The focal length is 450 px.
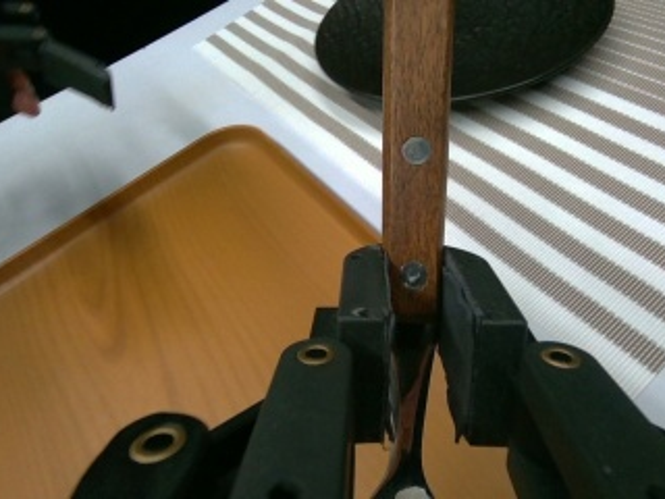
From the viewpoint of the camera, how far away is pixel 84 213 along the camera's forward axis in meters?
0.311

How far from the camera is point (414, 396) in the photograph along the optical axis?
0.089 m

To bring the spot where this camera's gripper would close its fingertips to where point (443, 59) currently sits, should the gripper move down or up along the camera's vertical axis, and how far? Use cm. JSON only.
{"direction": "up", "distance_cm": 4.1}

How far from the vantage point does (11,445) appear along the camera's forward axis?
23.3 cm

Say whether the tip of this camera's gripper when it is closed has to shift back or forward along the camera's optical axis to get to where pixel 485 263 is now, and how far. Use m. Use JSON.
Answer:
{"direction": "back", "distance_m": 0.022}

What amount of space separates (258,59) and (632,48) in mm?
288

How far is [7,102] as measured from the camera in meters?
0.271

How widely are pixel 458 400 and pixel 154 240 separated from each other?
0.254 m

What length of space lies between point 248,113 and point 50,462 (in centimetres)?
25.3

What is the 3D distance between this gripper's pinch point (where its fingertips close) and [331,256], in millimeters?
135

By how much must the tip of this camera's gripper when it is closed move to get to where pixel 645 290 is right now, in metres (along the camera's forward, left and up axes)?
(0.079, -0.122, -0.012)

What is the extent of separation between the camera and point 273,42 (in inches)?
16.15

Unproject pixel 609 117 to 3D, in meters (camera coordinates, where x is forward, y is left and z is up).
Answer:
(0.253, -0.164, 0.078)

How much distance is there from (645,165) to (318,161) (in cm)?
19.0

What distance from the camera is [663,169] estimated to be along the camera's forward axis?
22.3 cm

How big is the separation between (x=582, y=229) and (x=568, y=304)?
1.74 inches

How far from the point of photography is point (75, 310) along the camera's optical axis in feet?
0.900

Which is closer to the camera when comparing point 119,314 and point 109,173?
point 119,314

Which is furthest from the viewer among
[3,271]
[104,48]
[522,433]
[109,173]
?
[104,48]

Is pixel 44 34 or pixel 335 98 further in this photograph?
pixel 335 98

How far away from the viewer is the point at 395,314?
0.091 metres

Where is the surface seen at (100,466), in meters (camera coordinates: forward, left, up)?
(0.053, 0.026, -0.025)

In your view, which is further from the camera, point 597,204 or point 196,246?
point 196,246

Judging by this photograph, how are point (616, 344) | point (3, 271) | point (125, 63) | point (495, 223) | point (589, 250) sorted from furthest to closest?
1. point (125, 63)
2. point (3, 271)
3. point (495, 223)
4. point (589, 250)
5. point (616, 344)

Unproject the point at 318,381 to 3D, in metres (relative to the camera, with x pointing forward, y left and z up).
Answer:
(0.062, 0.002, -0.018)

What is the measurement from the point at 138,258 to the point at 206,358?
9.3 centimetres

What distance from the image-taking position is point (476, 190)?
249 millimetres
